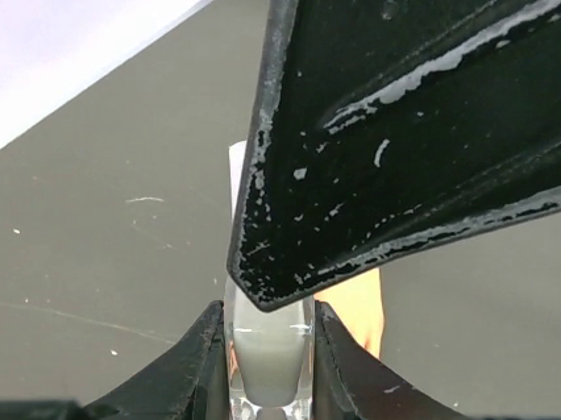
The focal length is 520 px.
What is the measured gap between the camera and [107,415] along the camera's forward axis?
0.225 ft

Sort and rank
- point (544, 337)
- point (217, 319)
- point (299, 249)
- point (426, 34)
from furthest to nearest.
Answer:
point (544, 337) → point (217, 319) → point (299, 249) → point (426, 34)

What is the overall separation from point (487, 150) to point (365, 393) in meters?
0.042

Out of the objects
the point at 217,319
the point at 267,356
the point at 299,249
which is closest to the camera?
the point at 299,249

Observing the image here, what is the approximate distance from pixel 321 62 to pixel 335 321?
75 millimetres

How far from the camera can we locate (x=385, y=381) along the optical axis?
8.9 cm

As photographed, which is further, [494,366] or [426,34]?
[494,366]

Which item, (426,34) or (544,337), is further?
(544,337)

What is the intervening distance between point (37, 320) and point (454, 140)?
47.8 cm

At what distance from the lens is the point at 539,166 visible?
6.9 cm

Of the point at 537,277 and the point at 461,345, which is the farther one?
the point at 537,277

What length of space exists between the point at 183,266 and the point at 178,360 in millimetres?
413

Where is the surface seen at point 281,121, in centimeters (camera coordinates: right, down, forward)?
(0.0, -1.2, 7.4)

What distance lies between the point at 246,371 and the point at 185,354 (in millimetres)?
15

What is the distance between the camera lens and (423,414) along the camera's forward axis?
7.3 centimetres

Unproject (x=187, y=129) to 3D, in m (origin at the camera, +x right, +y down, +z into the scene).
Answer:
(-0.114, -0.097, 0.635)

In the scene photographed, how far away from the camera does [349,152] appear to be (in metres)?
0.074

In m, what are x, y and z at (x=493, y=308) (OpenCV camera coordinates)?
(0.197, 0.092, 0.475)

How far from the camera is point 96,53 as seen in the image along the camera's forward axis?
2.350 feet

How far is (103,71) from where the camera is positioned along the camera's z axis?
2.337 feet

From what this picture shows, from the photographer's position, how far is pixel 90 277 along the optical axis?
49.4cm

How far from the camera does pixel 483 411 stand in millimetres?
412

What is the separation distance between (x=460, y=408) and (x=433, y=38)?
41.5 centimetres
